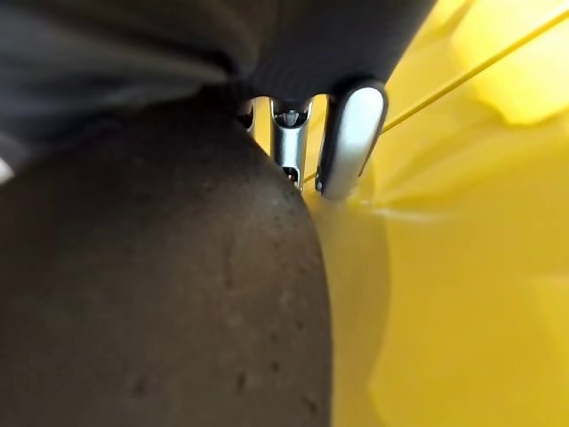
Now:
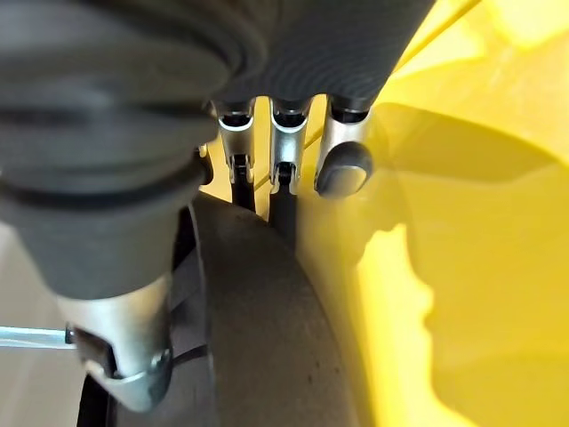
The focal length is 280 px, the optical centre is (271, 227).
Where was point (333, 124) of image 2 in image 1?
moved
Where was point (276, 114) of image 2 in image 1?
on the gripper
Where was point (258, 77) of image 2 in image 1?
on the gripper
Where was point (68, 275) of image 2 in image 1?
moved
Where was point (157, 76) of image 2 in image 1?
on the gripper
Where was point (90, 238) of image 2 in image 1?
moved
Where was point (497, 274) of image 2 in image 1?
out of view
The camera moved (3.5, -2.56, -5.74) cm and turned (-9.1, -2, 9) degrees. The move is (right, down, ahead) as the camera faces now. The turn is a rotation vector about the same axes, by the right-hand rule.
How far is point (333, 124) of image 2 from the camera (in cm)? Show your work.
In image 1: it moved, so can't triangulate
Depth by eye ≈ 10.0 cm
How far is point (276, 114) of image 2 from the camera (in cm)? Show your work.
In image 1: it moves with the camera, so can't triangulate
Depth by eye ≈ 11.2 cm
